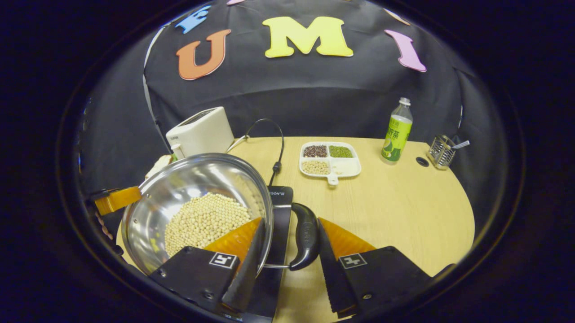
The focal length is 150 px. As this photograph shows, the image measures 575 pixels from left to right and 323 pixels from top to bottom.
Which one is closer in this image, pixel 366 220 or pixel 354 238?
pixel 354 238

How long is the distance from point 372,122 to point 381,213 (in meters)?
0.495

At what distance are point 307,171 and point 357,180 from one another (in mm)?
127

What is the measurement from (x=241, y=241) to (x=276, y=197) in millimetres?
144

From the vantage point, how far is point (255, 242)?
0.094 metres

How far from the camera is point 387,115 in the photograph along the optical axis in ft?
1.671

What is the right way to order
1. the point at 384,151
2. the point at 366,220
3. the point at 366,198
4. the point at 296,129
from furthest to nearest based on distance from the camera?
the point at 296,129 > the point at 384,151 > the point at 366,198 > the point at 366,220

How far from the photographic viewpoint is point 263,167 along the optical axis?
1.283ft

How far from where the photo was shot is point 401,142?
0.291 meters

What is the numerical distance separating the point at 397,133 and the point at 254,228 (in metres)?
0.384

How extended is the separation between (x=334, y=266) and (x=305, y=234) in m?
0.045

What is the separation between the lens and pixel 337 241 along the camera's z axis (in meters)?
0.092

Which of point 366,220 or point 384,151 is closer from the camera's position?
point 366,220

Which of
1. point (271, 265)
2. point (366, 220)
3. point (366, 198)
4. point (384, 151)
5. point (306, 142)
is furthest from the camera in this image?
point (306, 142)

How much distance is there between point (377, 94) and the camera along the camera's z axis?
1.505 ft

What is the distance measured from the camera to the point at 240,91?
515mm

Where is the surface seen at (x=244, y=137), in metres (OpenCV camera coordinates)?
(-0.169, -0.121, 0.526)

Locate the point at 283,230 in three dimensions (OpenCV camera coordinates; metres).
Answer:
(-0.007, 0.103, 0.183)

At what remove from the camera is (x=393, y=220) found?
0.213 metres

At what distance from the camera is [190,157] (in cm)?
22.7

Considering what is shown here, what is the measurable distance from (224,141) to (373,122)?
62.0 cm

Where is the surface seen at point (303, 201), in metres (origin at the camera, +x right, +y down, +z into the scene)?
(0.031, 0.084, 0.292)
